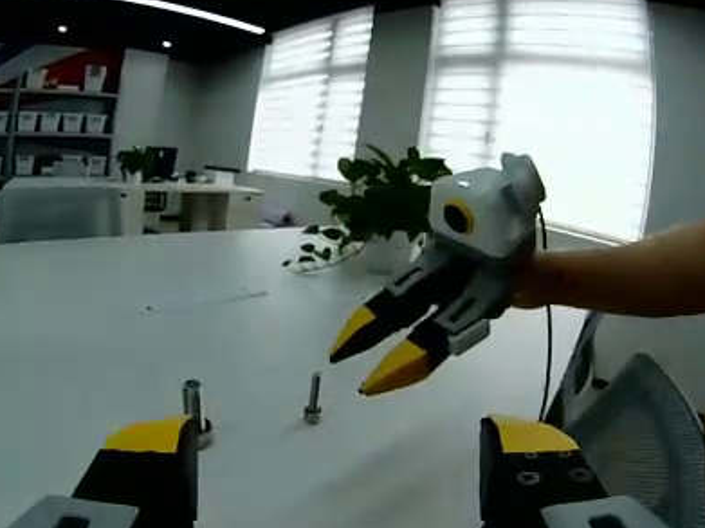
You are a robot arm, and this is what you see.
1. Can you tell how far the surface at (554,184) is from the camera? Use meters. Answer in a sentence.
Along the camera's viewing axis, the surface at (554,184) is 2.227 meters out.
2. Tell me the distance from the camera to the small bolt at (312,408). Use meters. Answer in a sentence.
From the lens, the small bolt at (312,408) is about 0.395 meters away.
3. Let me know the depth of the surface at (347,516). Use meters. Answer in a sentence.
The camera is separated from the surface at (347,516) by 0.267 meters.
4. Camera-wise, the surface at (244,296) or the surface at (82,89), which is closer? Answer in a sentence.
Between the surface at (244,296) and the surface at (82,89), the lens is nearest to the surface at (244,296).
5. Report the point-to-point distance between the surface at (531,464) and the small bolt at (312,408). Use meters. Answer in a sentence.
A string stretched from the surface at (531,464) to the small bolt at (312,408) would measure 0.344 meters.
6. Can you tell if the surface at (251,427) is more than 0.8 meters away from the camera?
No.
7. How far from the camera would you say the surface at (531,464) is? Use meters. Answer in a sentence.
The z-distance from the camera to the surface at (531,464) is 0.079 meters.
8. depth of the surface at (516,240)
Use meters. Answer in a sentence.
The surface at (516,240) has a depth from the camera of 0.262 meters.
